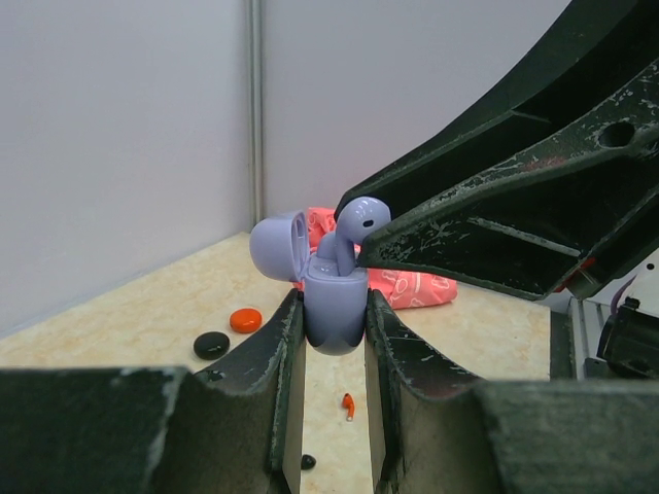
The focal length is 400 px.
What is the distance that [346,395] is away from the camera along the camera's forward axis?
0.48m

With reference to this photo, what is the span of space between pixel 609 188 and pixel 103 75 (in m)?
0.71

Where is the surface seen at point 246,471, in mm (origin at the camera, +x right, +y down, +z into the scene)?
(-13, 33, 59)

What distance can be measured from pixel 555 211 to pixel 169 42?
0.76 meters

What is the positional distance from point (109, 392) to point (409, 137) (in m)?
0.84

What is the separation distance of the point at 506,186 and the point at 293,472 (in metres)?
0.10

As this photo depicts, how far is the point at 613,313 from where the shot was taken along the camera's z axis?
17.68 inches

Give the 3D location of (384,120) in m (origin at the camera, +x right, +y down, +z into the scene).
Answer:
(0.103, -0.261, 0.829)

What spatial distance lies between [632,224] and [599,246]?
1.6 cm

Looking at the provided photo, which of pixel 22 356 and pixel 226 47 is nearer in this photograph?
pixel 22 356

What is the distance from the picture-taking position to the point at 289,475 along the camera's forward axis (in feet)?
0.29

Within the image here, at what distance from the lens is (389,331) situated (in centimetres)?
10.1

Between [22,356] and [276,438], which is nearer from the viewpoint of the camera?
[276,438]

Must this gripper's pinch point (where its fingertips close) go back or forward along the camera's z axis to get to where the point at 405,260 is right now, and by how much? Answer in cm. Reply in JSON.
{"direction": "back", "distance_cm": 1.8}

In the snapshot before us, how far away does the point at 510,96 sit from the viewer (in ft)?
0.43

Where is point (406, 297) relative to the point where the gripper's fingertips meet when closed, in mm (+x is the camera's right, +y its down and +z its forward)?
(119, 66, 530)

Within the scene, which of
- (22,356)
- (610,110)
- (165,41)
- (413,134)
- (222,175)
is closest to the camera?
(610,110)

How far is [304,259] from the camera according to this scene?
5.00 inches

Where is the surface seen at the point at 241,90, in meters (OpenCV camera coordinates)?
(-0.210, -0.355, 0.901)

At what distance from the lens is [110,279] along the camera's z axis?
0.71 meters

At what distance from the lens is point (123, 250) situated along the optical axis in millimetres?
722

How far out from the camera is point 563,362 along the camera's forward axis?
0.59m

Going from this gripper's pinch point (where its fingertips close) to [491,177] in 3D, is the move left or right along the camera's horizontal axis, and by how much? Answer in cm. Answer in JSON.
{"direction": "right", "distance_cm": 4.5}

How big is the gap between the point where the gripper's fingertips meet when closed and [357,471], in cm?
32.5

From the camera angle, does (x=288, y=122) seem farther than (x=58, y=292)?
Yes

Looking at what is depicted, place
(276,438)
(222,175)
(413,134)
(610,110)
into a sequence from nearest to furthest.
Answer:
(276,438)
(610,110)
(413,134)
(222,175)

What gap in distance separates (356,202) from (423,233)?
2.3cm
